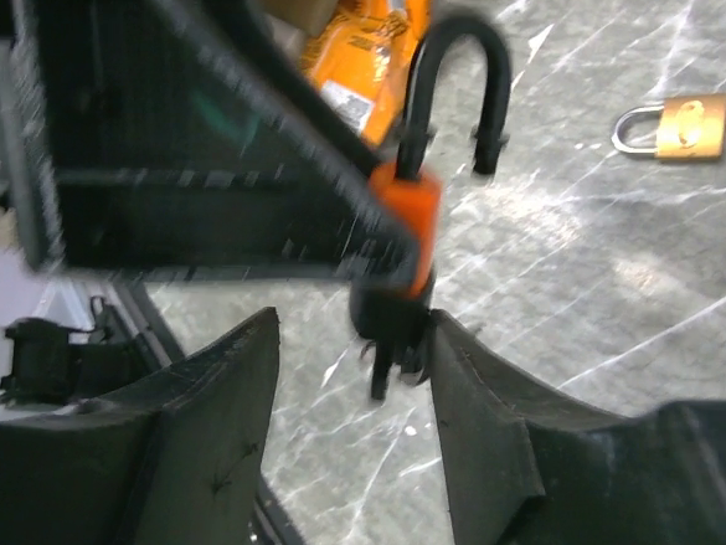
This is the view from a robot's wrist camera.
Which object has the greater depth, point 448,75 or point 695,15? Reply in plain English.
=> Point 448,75 is the more distant one.
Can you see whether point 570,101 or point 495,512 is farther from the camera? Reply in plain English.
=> That would be point 570,101.
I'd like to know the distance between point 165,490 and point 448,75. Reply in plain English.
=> Just about 38 cm.
